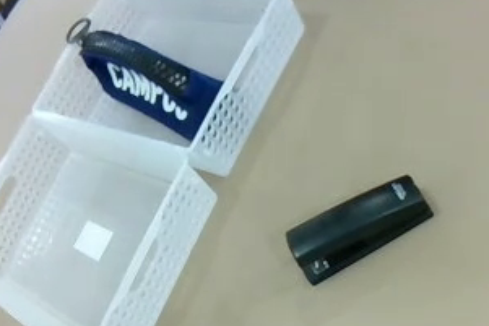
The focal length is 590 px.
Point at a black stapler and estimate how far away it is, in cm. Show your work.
Position in the image: (335, 239)
Endpoints: (297, 260), (418, 190)
Span in pixels = √((418 − 297)² + (260 − 190)²) = 140 px
True span ≈ 11.0 cm
Depth = focal length × true span ÷ span in pixels = 590 × 11.0 ÷ 140 = 46.4 cm
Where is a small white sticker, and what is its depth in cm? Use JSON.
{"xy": [93, 242], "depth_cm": 64.6}
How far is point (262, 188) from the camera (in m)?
0.564
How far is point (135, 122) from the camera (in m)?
0.693
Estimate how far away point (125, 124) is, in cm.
70.1
